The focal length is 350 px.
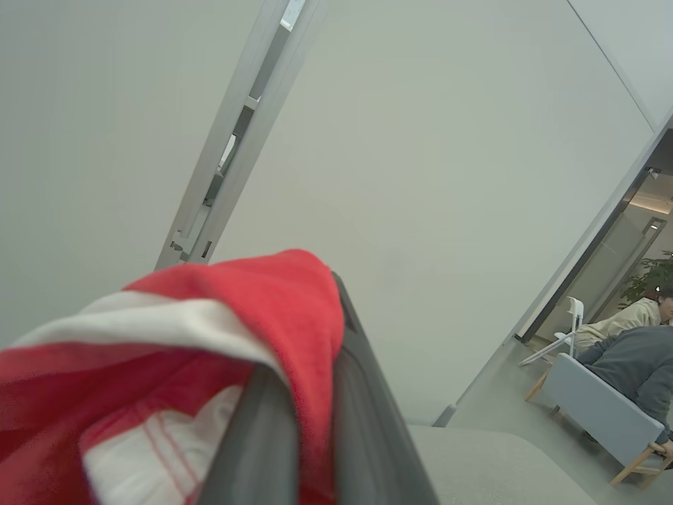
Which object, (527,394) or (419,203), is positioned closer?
(419,203)

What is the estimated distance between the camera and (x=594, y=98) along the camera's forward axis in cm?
82.8

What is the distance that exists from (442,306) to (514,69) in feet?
1.858

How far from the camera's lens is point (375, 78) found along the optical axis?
2.006ft

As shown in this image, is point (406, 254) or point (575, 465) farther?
point (575, 465)

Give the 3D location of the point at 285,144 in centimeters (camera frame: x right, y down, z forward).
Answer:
(-9.0, -18.9, 60.1)

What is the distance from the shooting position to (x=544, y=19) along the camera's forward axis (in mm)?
683

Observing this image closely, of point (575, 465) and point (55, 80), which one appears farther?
point (575, 465)

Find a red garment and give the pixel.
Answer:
(151, 379)

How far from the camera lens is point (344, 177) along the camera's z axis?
673mm

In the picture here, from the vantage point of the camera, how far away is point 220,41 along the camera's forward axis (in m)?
0.496

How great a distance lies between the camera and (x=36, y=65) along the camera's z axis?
16.24 inches

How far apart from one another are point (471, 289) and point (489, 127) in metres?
0.423

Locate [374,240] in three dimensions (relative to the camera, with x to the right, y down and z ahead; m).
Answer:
(0.082, -0.025, 0.769)

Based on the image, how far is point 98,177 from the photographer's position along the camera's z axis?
50.3 cm

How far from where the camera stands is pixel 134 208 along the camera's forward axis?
21.48 inches

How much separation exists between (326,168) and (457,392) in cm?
90.1

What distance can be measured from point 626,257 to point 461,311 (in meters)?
4.057
